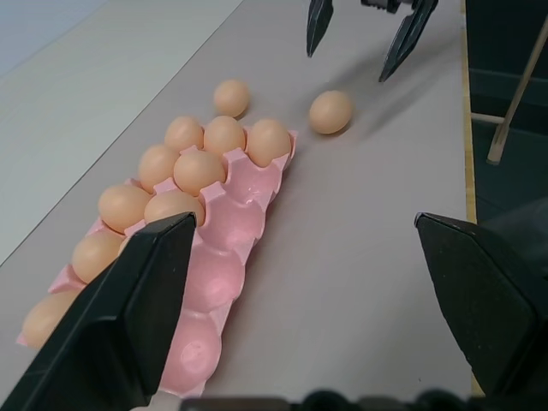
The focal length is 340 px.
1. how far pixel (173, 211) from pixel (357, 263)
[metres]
0.137
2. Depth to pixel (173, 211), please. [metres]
0.245
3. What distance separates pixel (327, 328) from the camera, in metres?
0.215
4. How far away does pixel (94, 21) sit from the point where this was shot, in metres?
0.712
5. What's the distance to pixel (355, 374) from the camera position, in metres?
0.195
